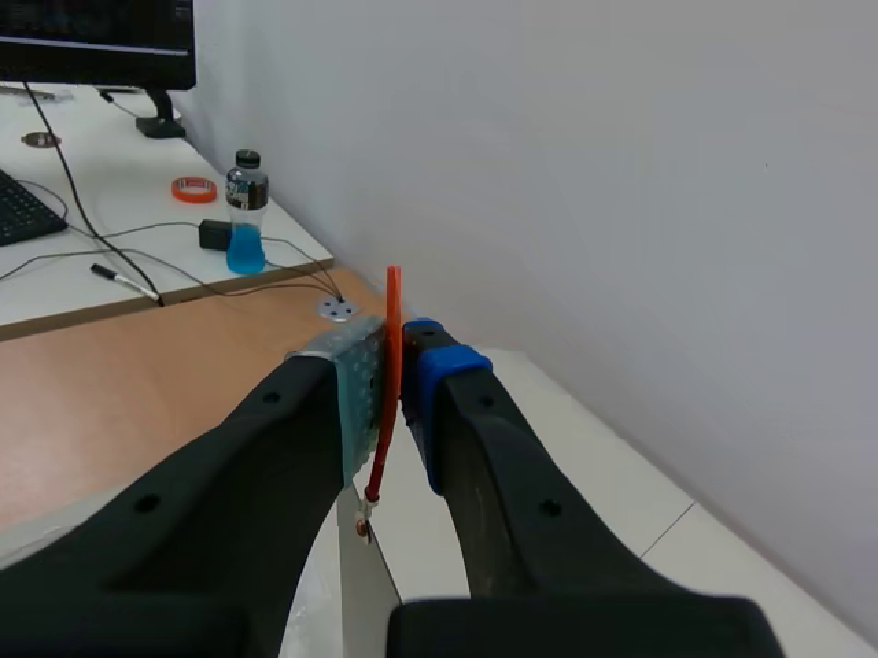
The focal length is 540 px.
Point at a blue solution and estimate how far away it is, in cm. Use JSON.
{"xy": [244, 257], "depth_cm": 97.8}
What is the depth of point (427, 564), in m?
0.409
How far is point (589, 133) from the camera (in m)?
0.639
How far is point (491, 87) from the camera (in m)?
0.723
